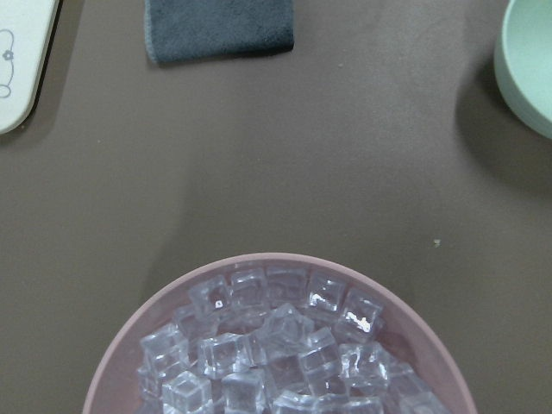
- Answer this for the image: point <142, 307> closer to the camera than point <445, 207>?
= Yes.
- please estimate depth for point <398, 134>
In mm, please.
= 307
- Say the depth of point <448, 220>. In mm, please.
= 294
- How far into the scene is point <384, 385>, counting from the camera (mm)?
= 227
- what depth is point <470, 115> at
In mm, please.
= 304
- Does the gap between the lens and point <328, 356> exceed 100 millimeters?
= Yes.
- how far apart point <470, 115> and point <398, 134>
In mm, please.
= 56
